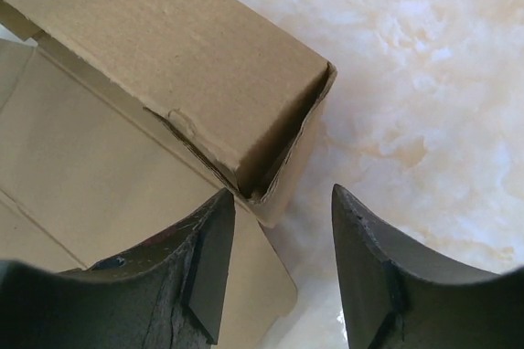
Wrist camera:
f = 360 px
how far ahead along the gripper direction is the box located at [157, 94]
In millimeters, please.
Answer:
Around 14 mm to go.
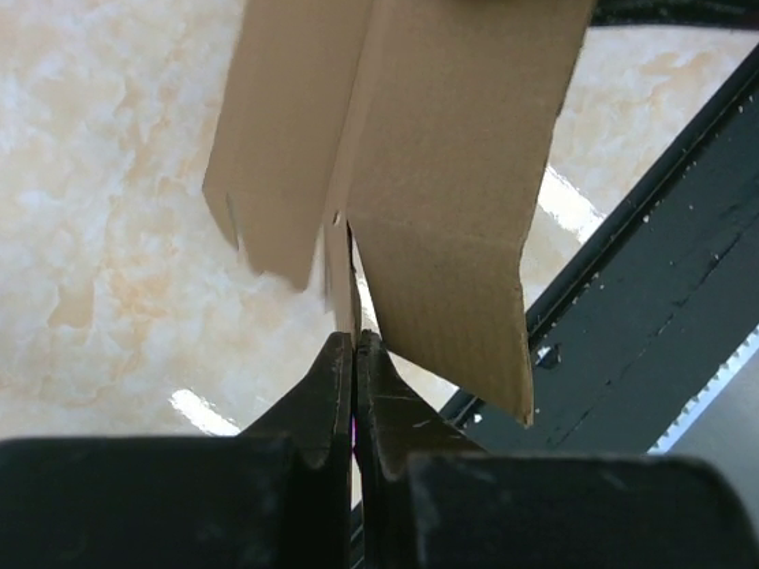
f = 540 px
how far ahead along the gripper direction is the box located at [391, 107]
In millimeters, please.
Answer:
Around 26 mm to go.
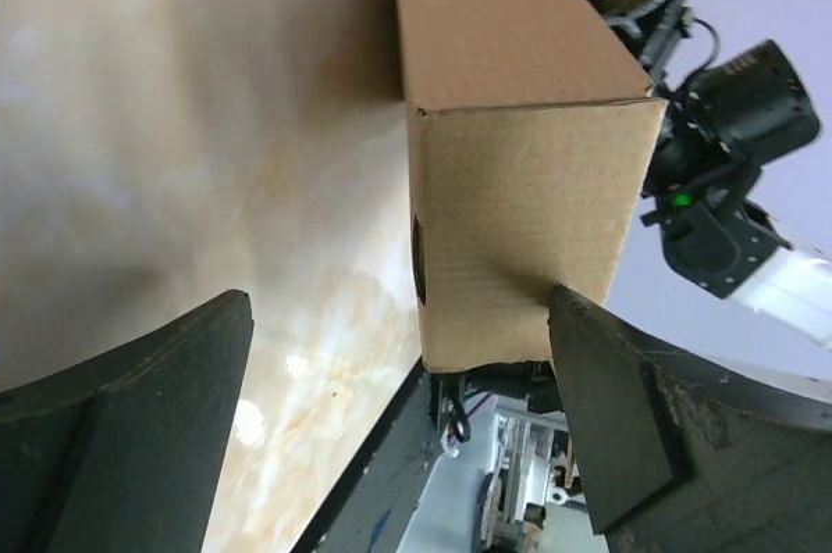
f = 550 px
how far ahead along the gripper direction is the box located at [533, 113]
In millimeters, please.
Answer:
Around 10 mm to go.
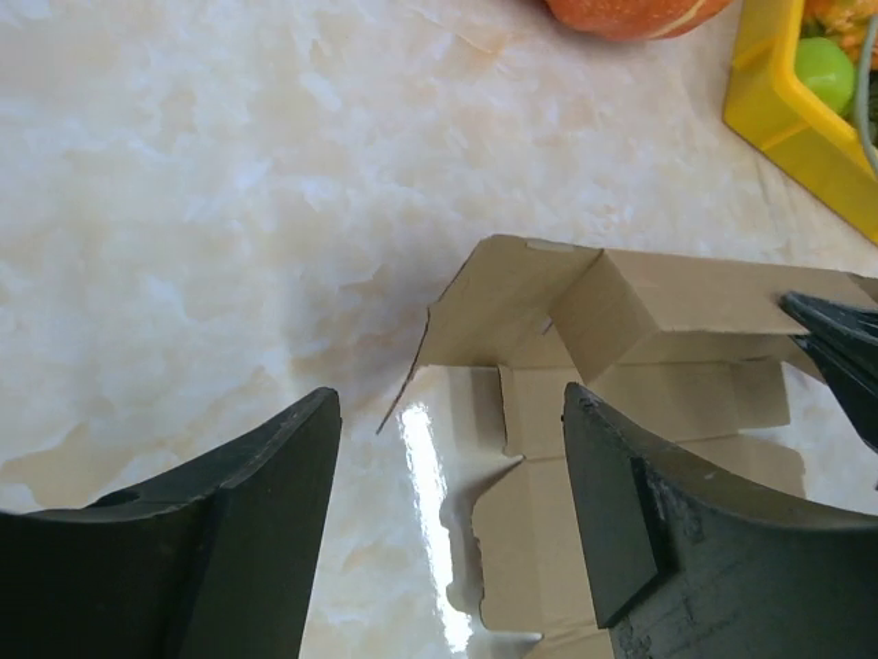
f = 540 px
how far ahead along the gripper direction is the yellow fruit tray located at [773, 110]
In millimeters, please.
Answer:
Around 299 mm to go.
